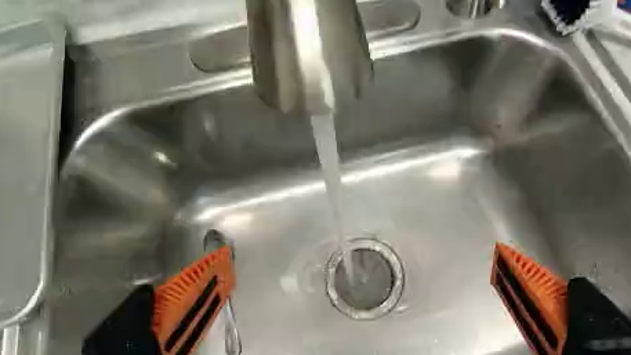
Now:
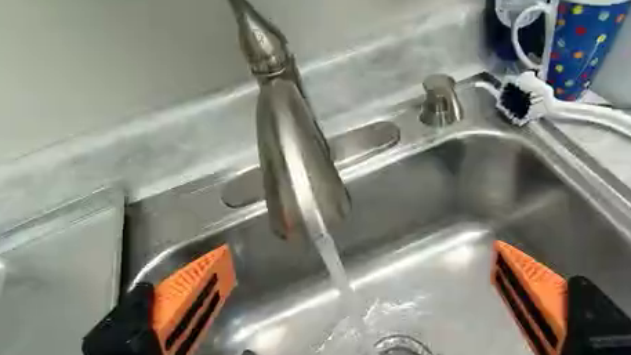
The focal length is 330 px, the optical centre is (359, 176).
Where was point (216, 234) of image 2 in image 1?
[183, 100]
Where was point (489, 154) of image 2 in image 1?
[516, 63]
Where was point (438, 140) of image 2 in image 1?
[461, 34]
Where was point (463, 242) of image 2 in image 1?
[454, 158]
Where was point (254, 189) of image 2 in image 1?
[233, 54]
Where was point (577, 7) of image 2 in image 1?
out of view
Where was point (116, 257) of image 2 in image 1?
[55, 109]
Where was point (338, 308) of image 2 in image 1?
[318, 202]
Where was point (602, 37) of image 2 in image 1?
out of view
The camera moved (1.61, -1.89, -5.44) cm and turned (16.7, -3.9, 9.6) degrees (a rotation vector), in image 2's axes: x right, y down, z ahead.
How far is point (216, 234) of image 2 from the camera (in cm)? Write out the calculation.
Same point in image 1: (183, 100)
Lens distortion: small
With the camera's turn undone = (183, 100) rotated by (-16.7, 3.9, -9.6) degrees = (211, 225)
Shift in y = 225 - 234 = -9 px, too small to triangulate
Depth by eye: about 41.5 cm
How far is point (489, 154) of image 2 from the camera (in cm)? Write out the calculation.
Same point in image 1: (516, 63)
Lens distortion: small
With the camera's turn undone = (516, 63) rotated by (-16.7, 3.9, -9.6) degrees = (520, 136)
Shift in x = 520 - 489 = 31 px
Pixels from centre = 520 - 359 = 161 px
Depth = (focal length * move right - pixels from centre * move ahead) / shift = (330 * 1.61 - 161 * (-5.44)) / 31 = (531.3 - (-875.84)) / 31 = 1407.14 / 31 = 45.4 cm
